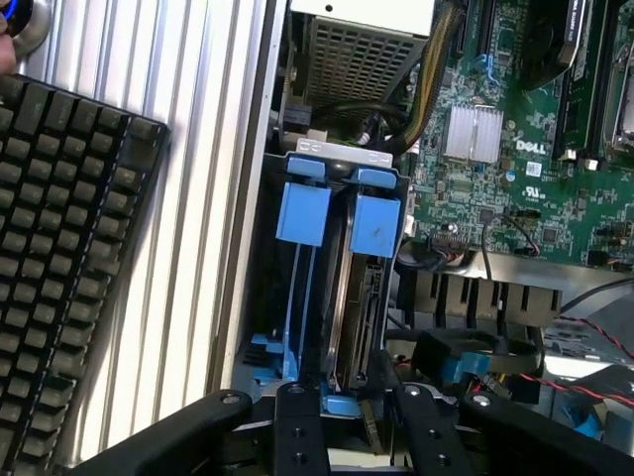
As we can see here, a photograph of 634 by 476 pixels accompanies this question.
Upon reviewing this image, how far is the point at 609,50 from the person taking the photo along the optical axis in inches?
12.91

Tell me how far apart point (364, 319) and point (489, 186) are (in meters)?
0.204

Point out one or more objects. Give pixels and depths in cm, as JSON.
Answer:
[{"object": "black keyboard", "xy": [60, 248], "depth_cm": 29.6}, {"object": "disk", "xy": [358, 318], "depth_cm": 18.8}]

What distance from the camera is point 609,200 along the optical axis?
0.335 meters

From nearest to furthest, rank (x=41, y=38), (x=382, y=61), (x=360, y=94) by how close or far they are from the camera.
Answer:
(x=382, y=61)
(x=360, y=94)
(x=41, y=38)

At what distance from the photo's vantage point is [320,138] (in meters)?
0.233

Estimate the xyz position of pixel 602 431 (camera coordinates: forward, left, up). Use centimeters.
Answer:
(20.7, -15.3, -10.1)

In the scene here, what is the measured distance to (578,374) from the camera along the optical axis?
0.250 metres

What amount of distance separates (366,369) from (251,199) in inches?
3.82

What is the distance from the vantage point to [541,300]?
0.252 meters

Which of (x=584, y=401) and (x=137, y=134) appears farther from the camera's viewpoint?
(x=137, y=134)

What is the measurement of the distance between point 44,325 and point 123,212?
107 mm

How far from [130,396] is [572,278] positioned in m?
0.403

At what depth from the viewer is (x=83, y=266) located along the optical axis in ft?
0.983

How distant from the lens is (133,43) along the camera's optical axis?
32.8 centimetres

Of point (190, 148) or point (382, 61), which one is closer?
point (382, 61)

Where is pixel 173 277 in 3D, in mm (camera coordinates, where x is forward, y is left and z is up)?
(334, 122, -30)

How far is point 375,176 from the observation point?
17.6cm
